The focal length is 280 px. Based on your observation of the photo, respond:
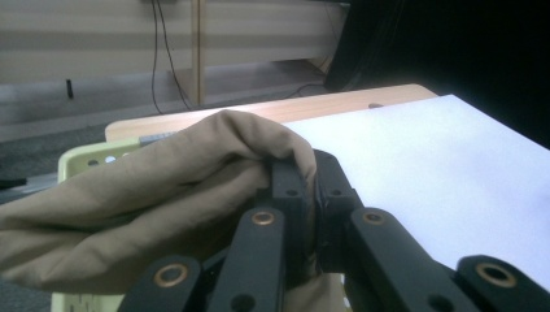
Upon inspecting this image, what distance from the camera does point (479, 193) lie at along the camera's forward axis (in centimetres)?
45.0

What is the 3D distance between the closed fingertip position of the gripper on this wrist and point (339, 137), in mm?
396

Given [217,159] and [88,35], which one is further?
[88,35]

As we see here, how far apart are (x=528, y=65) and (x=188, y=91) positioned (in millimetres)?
1575

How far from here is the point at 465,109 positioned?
679 mm

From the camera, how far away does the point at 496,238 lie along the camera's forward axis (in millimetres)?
380

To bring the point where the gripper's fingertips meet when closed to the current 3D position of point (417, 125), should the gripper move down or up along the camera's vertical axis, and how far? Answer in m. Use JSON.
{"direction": "up", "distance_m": 0.070}

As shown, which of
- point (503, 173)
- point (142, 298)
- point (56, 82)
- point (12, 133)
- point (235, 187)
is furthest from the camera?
point (56, 82)

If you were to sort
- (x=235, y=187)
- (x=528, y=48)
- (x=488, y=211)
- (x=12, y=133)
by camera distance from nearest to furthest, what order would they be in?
(x=235, y=187) → (x=488, y=211) → (x=528, y=48) → (x=12, y=133)

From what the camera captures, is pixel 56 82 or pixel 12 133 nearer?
pixel 12 133

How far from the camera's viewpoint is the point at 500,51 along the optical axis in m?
1.154

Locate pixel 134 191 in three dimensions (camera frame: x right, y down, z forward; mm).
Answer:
(-50, 13, 99)

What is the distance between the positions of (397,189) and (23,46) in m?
1.366

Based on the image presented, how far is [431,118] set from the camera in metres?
0.608

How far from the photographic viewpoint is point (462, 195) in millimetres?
436

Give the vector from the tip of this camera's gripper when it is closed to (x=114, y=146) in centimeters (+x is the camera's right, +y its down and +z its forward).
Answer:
(-16.3, -1.7, 15.4)

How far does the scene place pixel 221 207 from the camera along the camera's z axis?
10.2 cm

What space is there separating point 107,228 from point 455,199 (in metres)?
0.468

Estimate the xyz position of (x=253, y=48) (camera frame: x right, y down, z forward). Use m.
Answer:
(-0.126, -0.616, 1.617)

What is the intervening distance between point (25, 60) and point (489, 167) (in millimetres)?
1516

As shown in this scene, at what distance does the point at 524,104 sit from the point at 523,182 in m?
0.862

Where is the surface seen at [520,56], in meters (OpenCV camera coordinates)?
(0.963, -0.390, 1.098)

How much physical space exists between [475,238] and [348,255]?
39.7 centimetres

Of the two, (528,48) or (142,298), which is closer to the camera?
(142,298)

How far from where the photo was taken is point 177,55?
137.9 centimetres

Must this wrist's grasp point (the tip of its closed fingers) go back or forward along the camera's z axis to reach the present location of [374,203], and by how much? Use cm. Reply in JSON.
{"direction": "forward", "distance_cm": 27.5}

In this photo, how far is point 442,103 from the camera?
0.680m
